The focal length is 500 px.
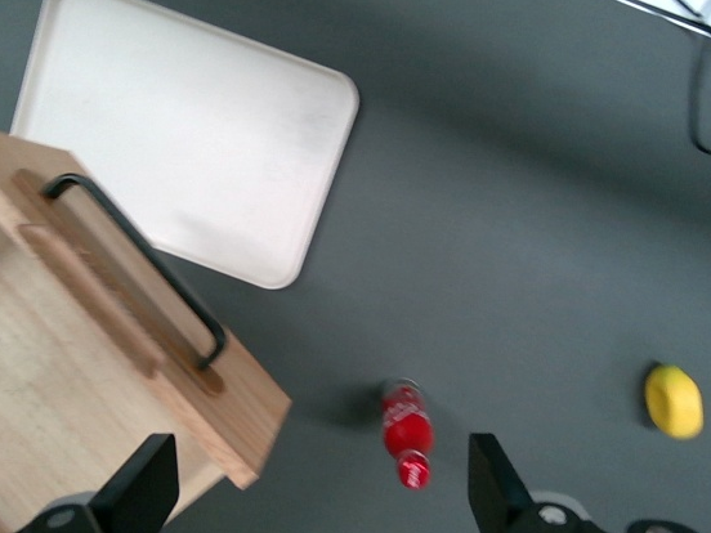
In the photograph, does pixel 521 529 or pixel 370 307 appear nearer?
pixel 521 529

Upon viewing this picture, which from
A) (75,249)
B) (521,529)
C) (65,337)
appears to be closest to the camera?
(521,529)

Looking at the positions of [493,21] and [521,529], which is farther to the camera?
[493,21]

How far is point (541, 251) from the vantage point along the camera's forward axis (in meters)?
0.604

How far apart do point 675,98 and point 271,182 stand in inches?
19.07

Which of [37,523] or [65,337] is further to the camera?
[65,337]

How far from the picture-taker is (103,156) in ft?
1.955

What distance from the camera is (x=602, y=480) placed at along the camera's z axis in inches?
25.16

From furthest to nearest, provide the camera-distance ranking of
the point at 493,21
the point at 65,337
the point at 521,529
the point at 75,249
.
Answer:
the point at 493,21 > the point at 65,337 > the point at 75,249 > the point at 521,529

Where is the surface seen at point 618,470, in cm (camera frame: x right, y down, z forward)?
(34.0, 26.4, 63.7)

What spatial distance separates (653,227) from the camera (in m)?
0.599

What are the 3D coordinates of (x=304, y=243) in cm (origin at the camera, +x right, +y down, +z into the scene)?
(-6.2, -2.7, 60.5)

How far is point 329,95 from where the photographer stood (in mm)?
584

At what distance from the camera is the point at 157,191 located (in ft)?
1.970

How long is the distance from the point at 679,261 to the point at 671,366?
128mm

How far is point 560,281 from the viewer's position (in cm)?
60.9

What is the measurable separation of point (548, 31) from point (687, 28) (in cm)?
15.8

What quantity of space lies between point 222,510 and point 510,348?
1.427 feet

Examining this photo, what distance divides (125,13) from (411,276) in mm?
458

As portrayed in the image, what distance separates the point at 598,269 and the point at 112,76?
0.629 metres

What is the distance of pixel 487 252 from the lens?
60.5 cm

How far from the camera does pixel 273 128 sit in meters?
0.590

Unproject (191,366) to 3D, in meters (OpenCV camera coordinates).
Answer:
(-0.114, 0.069, 0.340)
